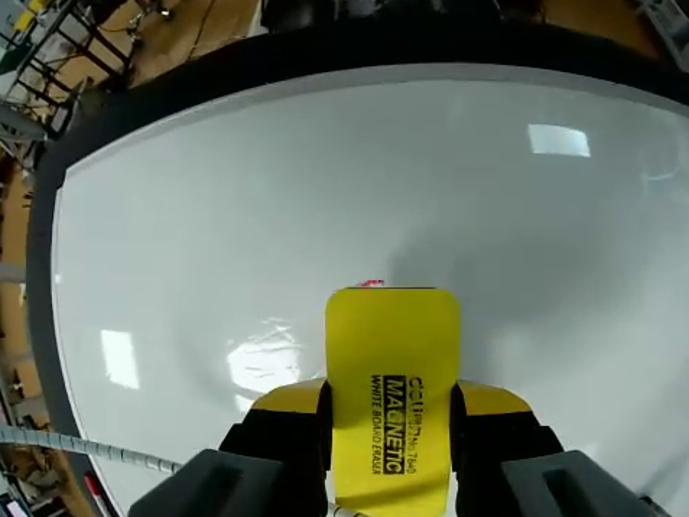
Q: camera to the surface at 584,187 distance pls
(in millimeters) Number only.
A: 149
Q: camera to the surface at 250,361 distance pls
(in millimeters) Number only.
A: 182
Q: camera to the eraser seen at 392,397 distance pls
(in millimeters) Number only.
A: 95
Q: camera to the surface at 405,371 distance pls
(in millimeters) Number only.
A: 95
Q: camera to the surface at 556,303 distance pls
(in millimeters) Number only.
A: 149
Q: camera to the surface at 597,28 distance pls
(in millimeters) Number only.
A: 695
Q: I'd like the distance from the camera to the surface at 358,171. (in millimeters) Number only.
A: 177
